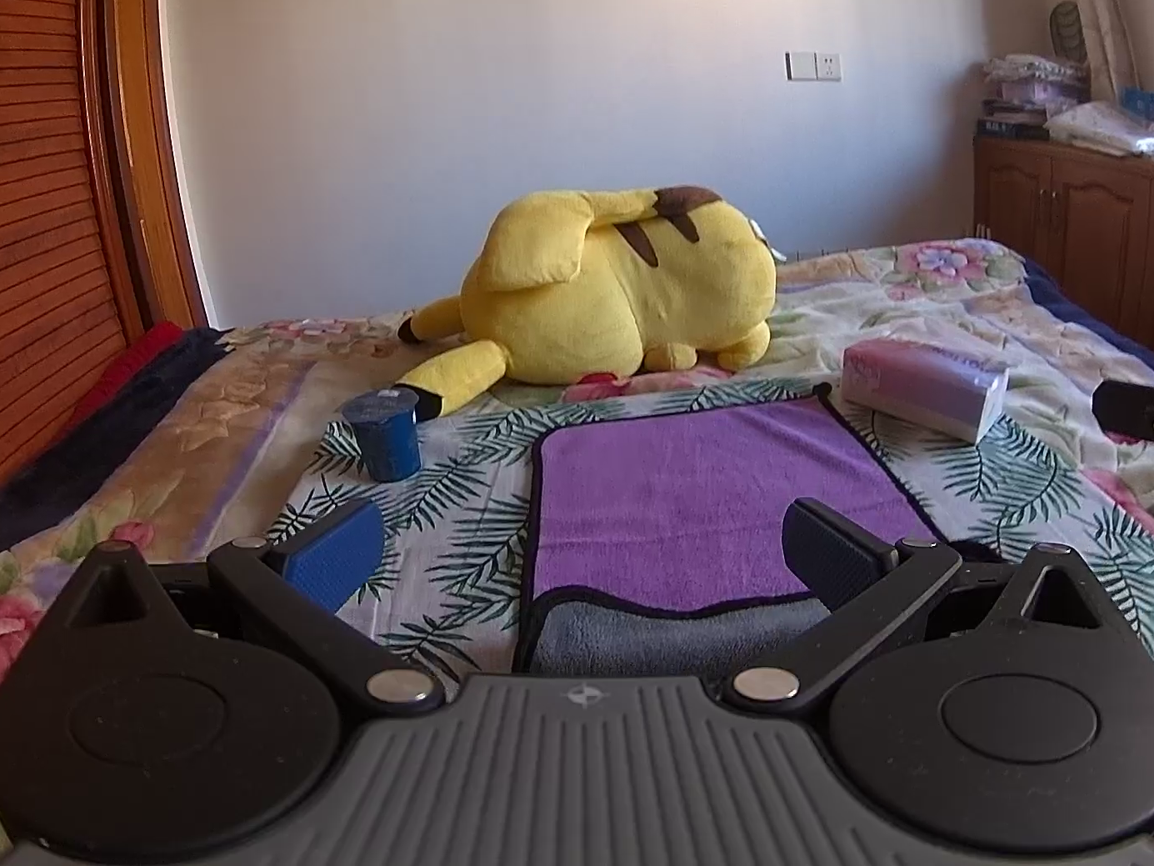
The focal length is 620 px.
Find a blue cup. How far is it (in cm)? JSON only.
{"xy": [387, 433], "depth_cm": 47.4}
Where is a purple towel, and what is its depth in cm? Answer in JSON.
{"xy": [691, 492], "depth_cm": 43.9}
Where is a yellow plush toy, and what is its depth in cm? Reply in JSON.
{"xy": [624, 308], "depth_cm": 67.5}
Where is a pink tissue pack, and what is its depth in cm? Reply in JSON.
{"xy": [924, 392], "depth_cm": 47.9}
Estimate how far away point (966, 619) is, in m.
0.080
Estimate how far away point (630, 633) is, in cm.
29.4
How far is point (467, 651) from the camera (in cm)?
30.9
